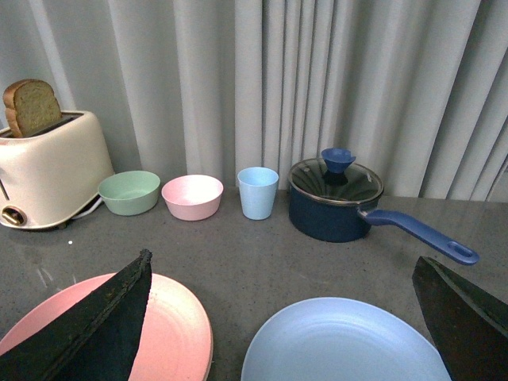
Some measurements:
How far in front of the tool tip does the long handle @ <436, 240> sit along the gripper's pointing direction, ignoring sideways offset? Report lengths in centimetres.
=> approx. 25.9 cm
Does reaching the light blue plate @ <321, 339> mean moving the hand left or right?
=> right
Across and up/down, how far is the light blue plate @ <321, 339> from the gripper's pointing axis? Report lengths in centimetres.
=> 7.2 cm right; 26.8 cm down
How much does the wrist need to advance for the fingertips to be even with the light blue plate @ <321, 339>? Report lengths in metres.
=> approx. 0.163 m
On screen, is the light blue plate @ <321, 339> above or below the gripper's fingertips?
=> below
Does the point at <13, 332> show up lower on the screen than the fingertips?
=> yes
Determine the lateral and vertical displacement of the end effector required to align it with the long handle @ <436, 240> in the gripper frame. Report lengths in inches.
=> 9.3 in right; 7.7 in down
